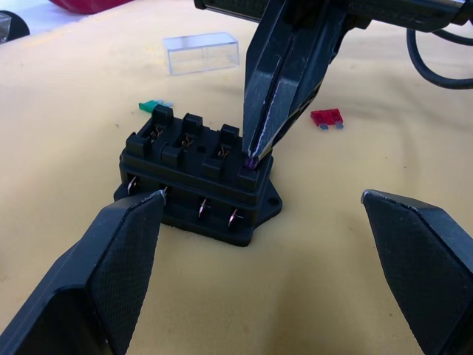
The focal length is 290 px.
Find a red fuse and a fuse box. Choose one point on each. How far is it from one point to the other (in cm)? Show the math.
Red fuse: pixel (327, 117), depth ≈ 20.3 cm
Fuse box: pixel (198, 173), depth ≈ 12.6 cm
Offset in the image plane ≈ 9.1 cm
Depth offset = 20.3 − 12.6 = 7.7 cm
Total distance = √(offset in the image plane² + depth offset²) = √(9.1² + 7.7²) = 11.9 cm
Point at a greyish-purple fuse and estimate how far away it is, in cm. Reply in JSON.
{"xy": [253, 159], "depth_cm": 11.8}
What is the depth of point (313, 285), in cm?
11.3
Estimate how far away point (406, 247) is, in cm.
7.6
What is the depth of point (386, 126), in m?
0.196
